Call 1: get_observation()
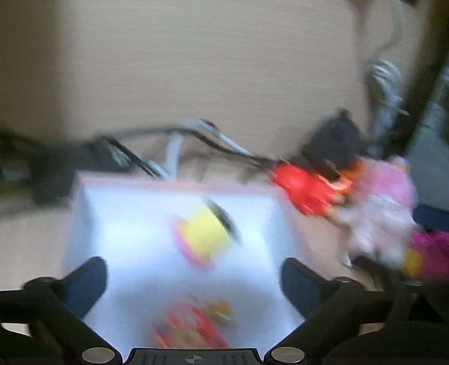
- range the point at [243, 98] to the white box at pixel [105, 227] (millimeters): 227
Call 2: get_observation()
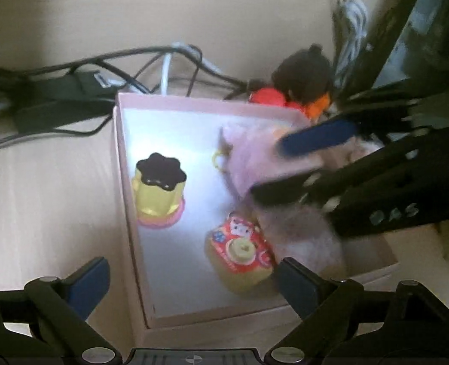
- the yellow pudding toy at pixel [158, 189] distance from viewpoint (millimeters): 238
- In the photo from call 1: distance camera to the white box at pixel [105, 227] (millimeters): 292
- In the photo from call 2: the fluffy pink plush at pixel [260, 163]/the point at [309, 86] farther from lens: point at [309, 86]
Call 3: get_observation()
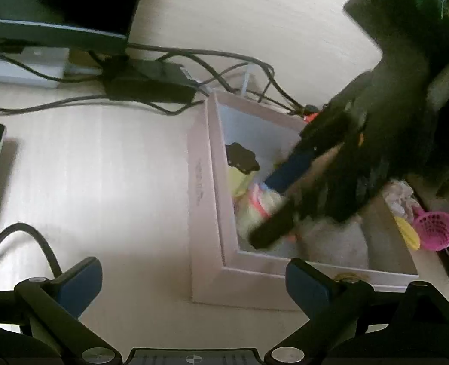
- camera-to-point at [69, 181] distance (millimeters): 247
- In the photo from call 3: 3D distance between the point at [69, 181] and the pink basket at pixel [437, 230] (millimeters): 510
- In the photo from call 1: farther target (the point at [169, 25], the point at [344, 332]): point at [169, 25]
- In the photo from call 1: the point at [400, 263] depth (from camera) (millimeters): 311
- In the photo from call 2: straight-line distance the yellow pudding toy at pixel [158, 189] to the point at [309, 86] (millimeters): 263
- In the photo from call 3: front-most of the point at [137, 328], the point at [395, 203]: point at [137, 328]
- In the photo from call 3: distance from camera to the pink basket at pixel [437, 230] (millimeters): 427
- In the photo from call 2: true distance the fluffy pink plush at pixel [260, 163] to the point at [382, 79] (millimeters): 332
